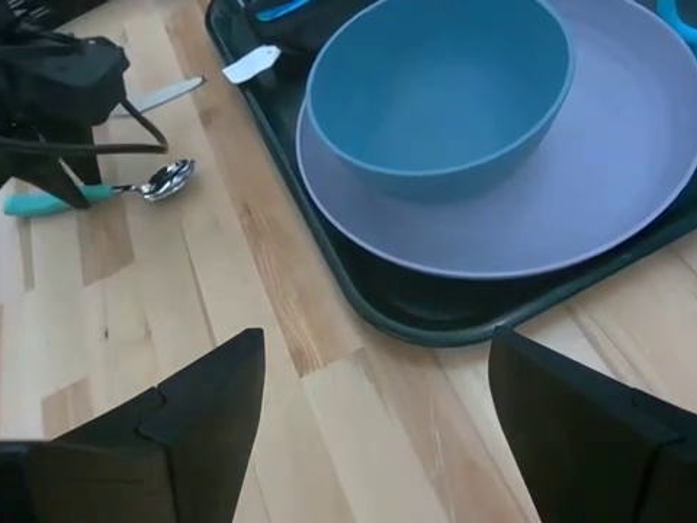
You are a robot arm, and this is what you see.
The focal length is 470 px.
Say the depth of pixel (466, 427). I need it in metres. Format: JSON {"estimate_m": 0.252}
depth check: pixel (581, 379) beyond pixel (67, 315)? Format: JSON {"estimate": false}
What distance separates pixel (405, 147) from pixel (334, 331)? I need it in metres. Format: JSON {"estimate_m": 0.136}
Need depth of pixel (334, 331) from the camera. I need it in metres. Format: JSON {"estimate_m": 0.295}
Can you tell how far pixel (98, 209) is from the camera? I need it in metres. Format: JSON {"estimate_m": 0.395}
What's the depth to pixel (41, 73)? I need it in metres. Format: JSON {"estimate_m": 0.283}
What is the Euclidean distance between pixel (98, 209) and pixel (466, 427)? I need it in metres. Format: JSON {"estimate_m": 0.338}
